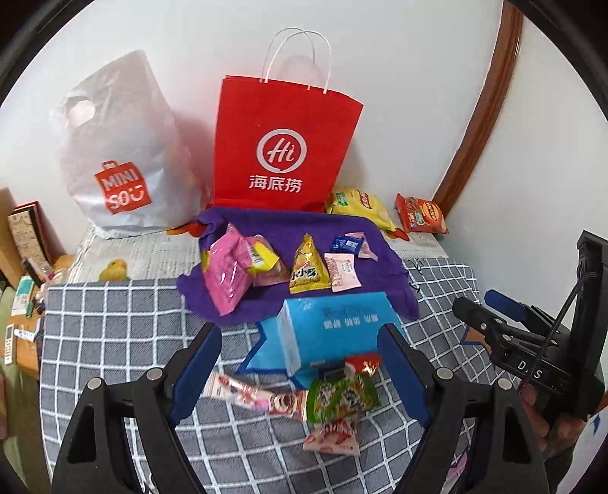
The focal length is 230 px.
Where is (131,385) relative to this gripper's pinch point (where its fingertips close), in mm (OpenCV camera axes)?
(-61, 9, -71)

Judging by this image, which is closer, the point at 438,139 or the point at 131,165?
the point at 131,165

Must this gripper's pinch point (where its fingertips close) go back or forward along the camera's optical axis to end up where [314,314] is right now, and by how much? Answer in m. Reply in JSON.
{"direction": "forward", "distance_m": 0.144}

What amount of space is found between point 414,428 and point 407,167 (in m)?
0.64

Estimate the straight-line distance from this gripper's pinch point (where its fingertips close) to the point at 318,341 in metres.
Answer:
0.14

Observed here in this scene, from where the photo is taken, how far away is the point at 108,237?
0.33 metres

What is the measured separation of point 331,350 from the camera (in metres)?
0.25

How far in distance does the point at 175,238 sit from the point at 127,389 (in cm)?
37.1

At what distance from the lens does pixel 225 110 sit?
0.934ft

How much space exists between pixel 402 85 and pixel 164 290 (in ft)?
2.13

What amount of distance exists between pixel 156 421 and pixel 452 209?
865 millimetres

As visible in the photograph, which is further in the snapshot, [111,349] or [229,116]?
[229,116]

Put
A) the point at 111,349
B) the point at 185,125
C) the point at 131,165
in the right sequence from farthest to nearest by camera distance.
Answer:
1. the point at 185,125
2. the point at 131,165
3. the point at 111,349

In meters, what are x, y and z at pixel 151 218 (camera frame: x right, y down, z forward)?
(-0.261, -0.080, 0.343)

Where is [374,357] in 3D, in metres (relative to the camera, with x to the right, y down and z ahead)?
(0.094, 0.118, 0.269)

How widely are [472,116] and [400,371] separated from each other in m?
0.80

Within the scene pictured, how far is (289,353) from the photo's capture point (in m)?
0.27

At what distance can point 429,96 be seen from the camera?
41.9 cm

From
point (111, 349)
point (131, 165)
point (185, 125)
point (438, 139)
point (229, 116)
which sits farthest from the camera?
point (438, 139)

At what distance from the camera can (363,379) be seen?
215mm

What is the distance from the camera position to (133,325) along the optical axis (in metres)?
0.25

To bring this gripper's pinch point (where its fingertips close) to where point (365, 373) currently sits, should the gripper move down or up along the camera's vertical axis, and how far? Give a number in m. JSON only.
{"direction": "down", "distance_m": 0.078}

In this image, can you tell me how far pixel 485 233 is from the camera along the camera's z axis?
54.1 cm

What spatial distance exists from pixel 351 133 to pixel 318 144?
6.1 centimetres

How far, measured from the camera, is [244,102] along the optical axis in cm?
28.2

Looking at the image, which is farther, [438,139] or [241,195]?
[438,139]

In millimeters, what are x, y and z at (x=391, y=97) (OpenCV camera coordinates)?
(219, -397, 421)
